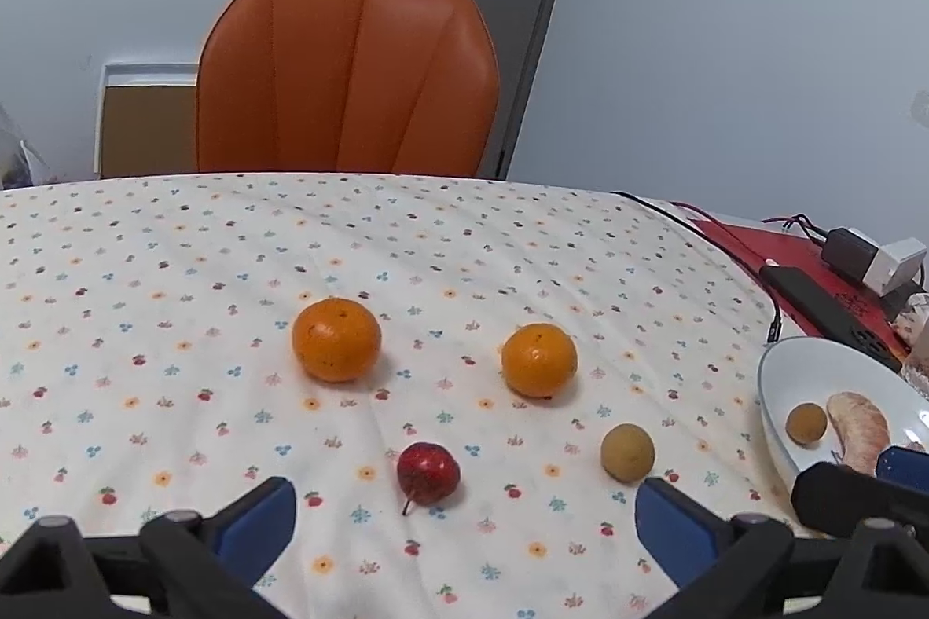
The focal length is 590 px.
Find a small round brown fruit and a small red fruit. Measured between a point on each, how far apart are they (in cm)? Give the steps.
Small round brown fruit: pixel (625, 447), depth ≈ 26.8 cm
Small red fruit: pixel (428, 472), depth ≈ 23.1 cm
Difference in the image plane ≈ 9.1 cm
Depth difference = 26.8 - 23.1 = 3.7 cm
Straight-line distance = sqrt(difference in the image plane^2 + depth difference^2) = sqrt(9.1^2 + 3.7^2) = 9.8 cm
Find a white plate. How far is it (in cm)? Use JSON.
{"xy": [799, 369], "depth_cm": 34.9}
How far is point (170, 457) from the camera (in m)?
0.23
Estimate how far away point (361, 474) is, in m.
0.24
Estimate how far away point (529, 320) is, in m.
0.36
